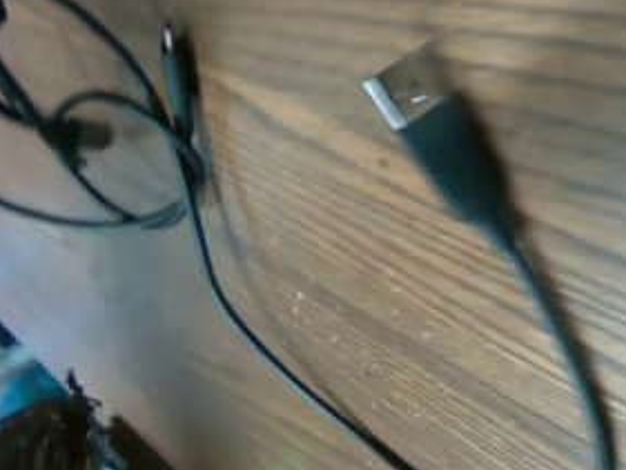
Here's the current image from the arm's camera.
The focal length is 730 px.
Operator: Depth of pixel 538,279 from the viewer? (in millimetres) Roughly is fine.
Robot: That's 168 millimetres.
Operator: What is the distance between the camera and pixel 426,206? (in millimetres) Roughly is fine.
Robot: The camera is 187 millimetres from pixel 426,206.
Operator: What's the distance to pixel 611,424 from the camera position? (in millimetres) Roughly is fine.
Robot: Its depth is about 173 millimetres.
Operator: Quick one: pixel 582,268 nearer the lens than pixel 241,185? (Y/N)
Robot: Y
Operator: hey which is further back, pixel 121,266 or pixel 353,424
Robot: The more distant is pixel 121,266.
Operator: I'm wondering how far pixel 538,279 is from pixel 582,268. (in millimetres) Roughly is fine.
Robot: Roughly 15 millimetres.
